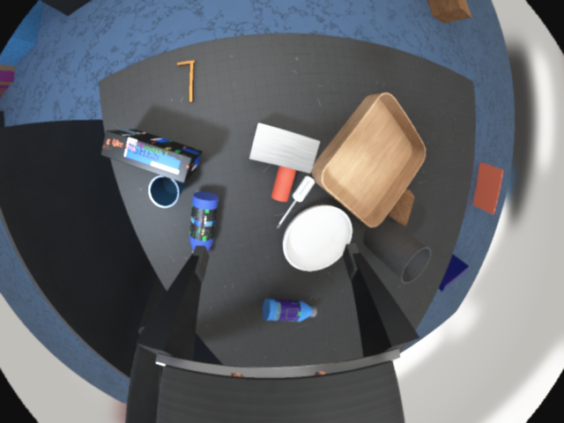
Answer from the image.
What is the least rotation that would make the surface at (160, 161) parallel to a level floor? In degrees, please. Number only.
0

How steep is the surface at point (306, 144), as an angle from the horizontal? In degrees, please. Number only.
0

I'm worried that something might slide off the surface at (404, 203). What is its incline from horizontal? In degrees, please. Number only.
90

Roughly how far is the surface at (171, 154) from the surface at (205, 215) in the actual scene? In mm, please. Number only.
117

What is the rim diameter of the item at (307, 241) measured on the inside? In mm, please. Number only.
139

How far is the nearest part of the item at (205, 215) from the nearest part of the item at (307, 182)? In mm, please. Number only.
111

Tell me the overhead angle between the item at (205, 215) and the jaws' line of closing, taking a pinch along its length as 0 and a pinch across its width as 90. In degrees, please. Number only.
76

